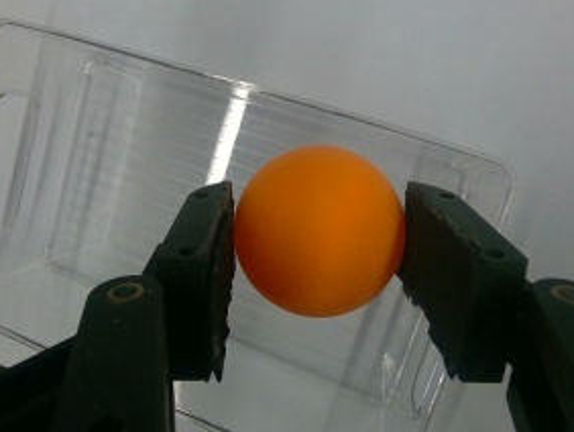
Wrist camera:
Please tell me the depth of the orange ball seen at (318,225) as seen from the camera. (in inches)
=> ~3.3 inches.
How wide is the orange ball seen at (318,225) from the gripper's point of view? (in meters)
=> ~0.035 meters.
